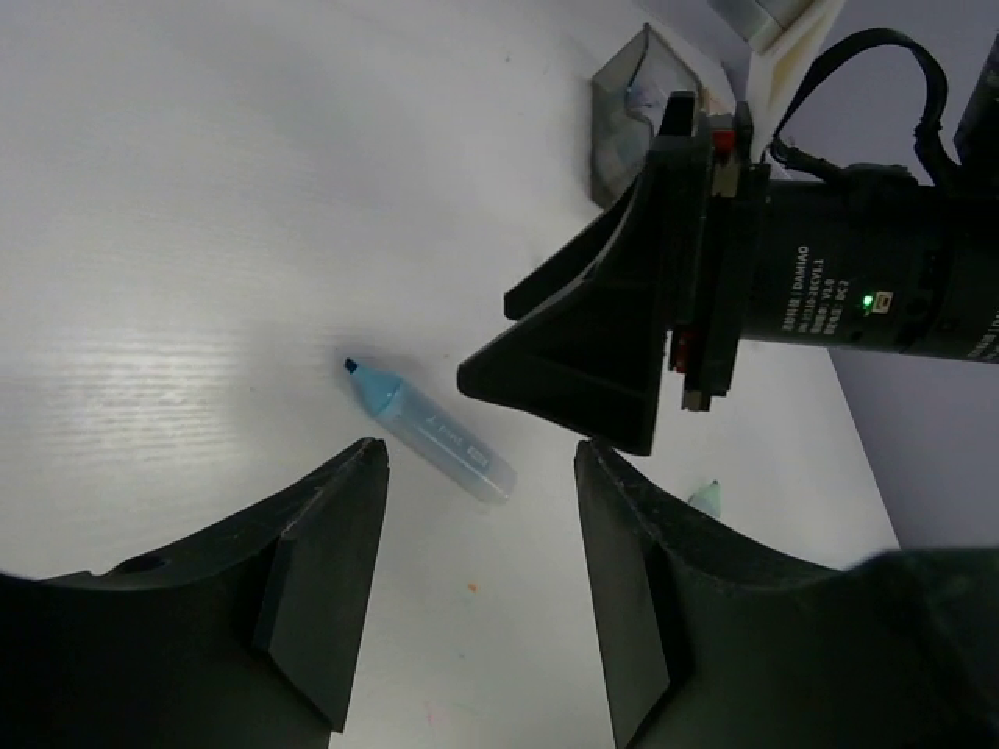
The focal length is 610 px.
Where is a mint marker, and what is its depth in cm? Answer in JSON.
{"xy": [386, 397], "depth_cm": 27.8}
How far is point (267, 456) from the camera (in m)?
0.243
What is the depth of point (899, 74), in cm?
71.9
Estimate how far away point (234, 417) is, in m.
0.240
